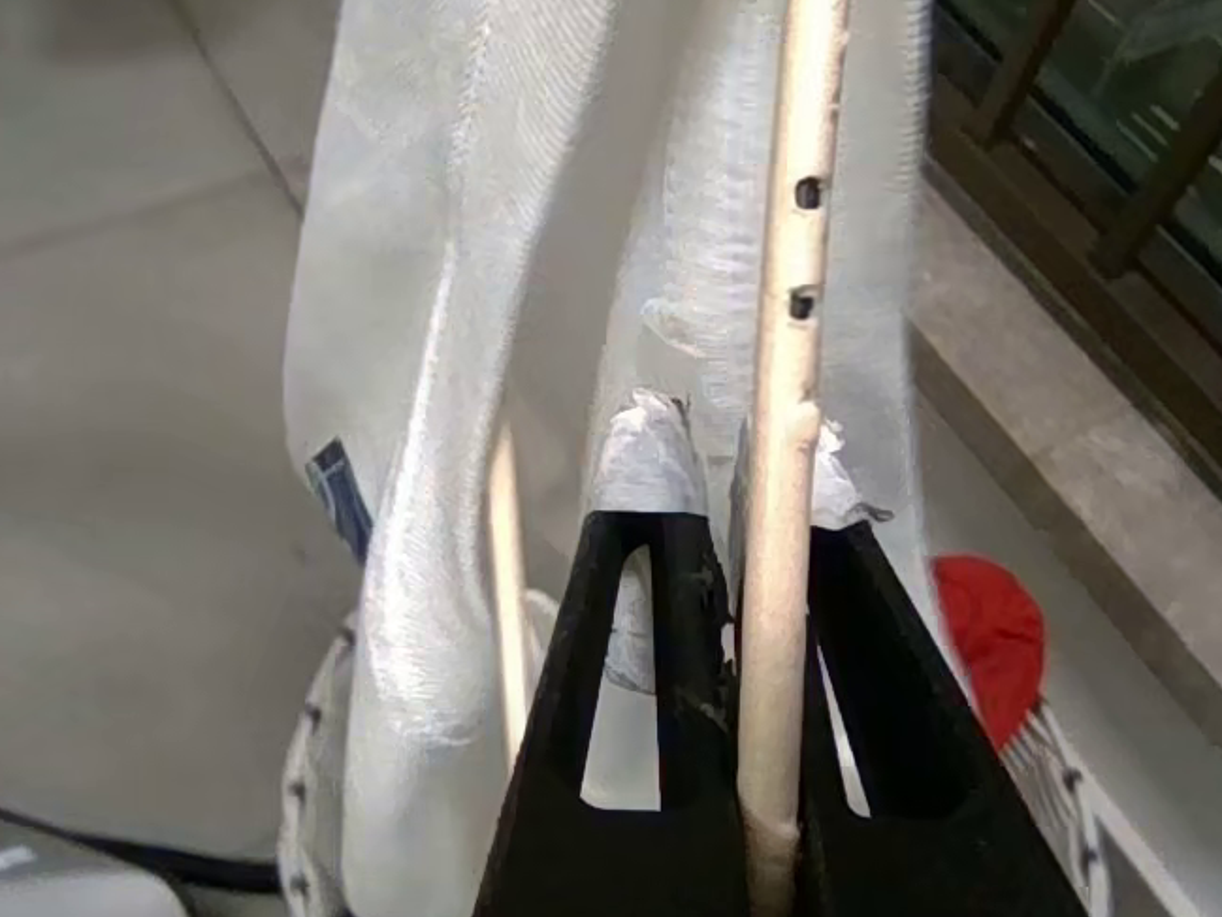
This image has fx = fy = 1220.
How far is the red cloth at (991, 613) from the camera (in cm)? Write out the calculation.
Real size: about 7.9 cm
Edge pixels: (972, 556), (1027, 716)
Apparent size = sqrt((1027 - 972)^2 + (716 - 556)^2) = 169 px
Depth = focal length * real size / apparent size = 1220 * 7.9 / 169 = 57.0 cm
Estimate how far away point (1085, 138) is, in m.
0.784
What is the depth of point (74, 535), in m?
0.940
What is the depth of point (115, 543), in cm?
94.0
